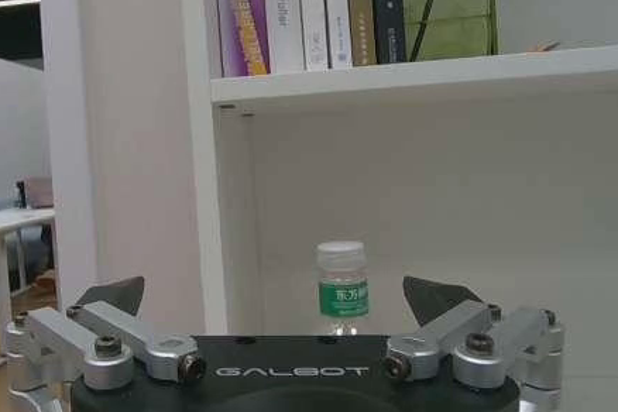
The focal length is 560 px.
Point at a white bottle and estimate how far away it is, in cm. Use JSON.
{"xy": [343, 289], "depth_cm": 44.9}
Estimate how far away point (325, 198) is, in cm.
66.6
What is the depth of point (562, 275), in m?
0.633
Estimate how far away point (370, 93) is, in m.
0.466
